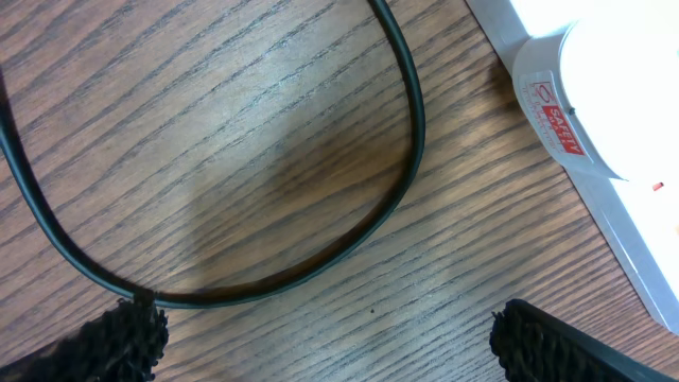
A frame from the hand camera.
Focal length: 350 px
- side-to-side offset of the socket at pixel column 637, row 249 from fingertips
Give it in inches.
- Best guess: 4.6 in right.
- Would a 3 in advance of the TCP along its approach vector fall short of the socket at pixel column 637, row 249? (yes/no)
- No.
